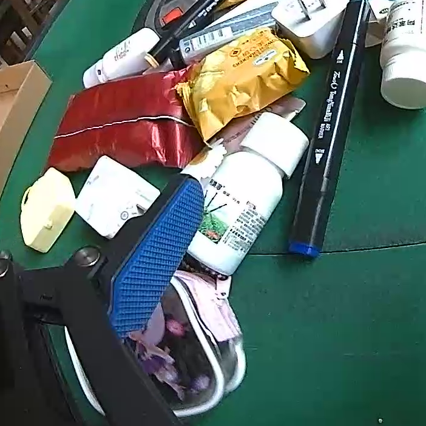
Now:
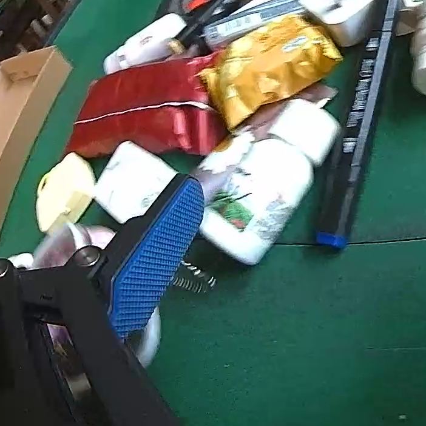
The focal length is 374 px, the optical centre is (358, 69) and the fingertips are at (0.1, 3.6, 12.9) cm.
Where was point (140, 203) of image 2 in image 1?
[119, 216]
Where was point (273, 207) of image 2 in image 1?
[246, 218]
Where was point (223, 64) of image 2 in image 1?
[197, 78]
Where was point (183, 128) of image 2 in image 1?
[159, 142]
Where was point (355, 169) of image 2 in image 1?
[325, 179]
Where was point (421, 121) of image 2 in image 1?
[391, 131]
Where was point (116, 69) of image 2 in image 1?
[95, 83]
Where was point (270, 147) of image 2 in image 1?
[242, 160]
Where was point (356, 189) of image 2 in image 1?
[327, 199]
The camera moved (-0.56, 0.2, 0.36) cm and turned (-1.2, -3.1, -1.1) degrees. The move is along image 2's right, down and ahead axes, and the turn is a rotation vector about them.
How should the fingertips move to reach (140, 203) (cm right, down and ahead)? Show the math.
Match in image 1: (119, 216)
Lens distortion: too large to triangulate
Estimated depth ≈ 18.0 cm
Right of the camera ≈ -12.7 cm
Down from the camera ≈ 7.8 cm
From the fingertips = (right, down, depth) − fingertips = (-12.7, 7.8, 18.0) − (0.1, 3.6, 12.9) = (-12.8, 4.2, 5.1) cm
If I closed now, would that point be between the fingertips? no
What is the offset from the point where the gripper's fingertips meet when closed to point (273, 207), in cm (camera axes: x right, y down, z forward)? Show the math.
Match in image 1: (246, 218)
Lens distortion: too large to triangulate
Estimated depth ≈ 15.4 cm
Right of the camera ≈ -3.8 cm
Down from the camera ≈ 6.1 cm
From the fingertips = (right, down, depth) − fingertips = (-3.8, 6.1, 15.4) − (0.1, 3.6, 12.9) = (-3.9, 2.5, 2.5) cm
If I closed now, would that point be between the fingertips? no
